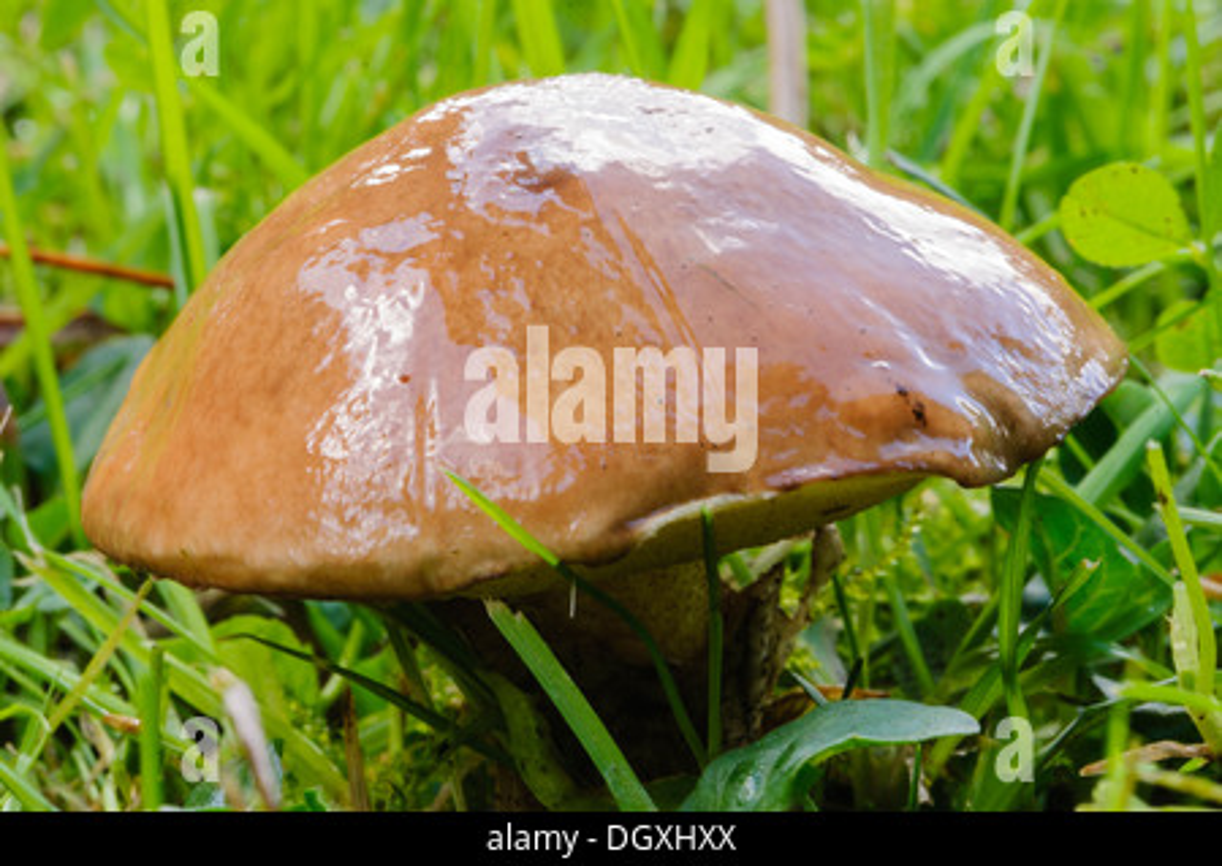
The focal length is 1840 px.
### Estimate the actual length of the mushroom. Use cm.
9.0 cm

### Work out how far the mushroom is from the camera's viewpoint. Use cm.
16.1 cm

### Find the distance between the blade of grass over cap located at (x=601, y=598) and the mushroom located at (x=533, y=384). Use cm.
2.5 cm

### What's the z-distance of the blade of grass over cap located at (x=601, y=598) from the camera (cm)?
17.4 cm

